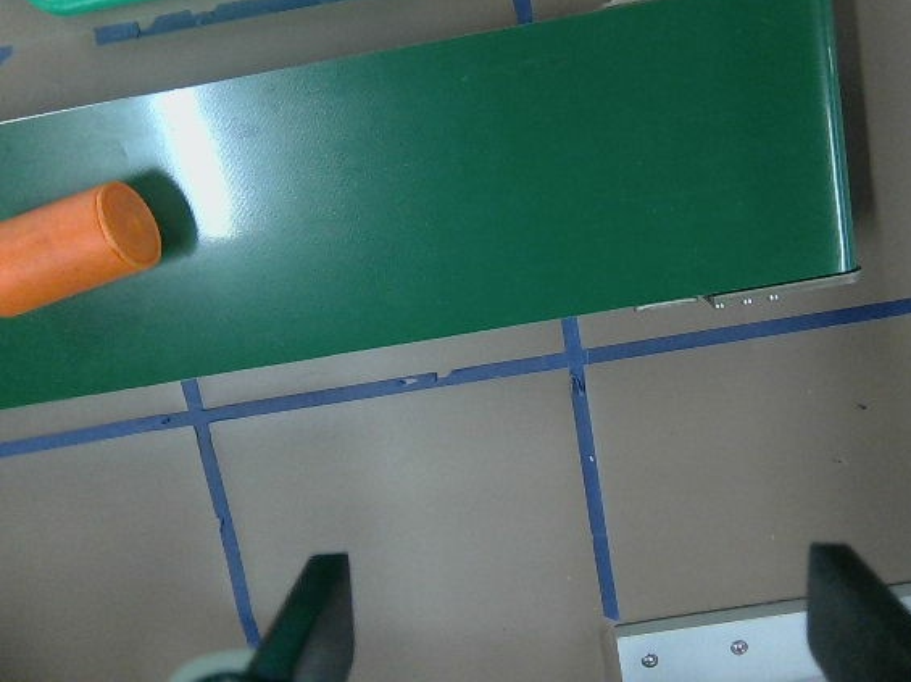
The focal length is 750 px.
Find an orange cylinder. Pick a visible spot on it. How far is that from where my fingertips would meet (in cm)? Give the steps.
Where the fingertips would meet: pixel (574, 565), depth: about 16.0 cm
Orange cylinder: pixel (94, 237), depth: about 36.2 cm
Ahead = object depth - fingertip depth = 36.2 - 16.0 = 20.2 cm
Right of the fingertips: about -21.7 cm
Down from the fingertips: about -8.5 cm
Distance = sqrt(ahead^2 + right^2 + down^2) = sqrt(20.2^2 + (-21.7)^2 + (-8.5)^2) = 30.8 cm
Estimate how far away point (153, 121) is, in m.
0.379
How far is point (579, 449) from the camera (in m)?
0.483
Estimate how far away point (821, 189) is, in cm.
37.7
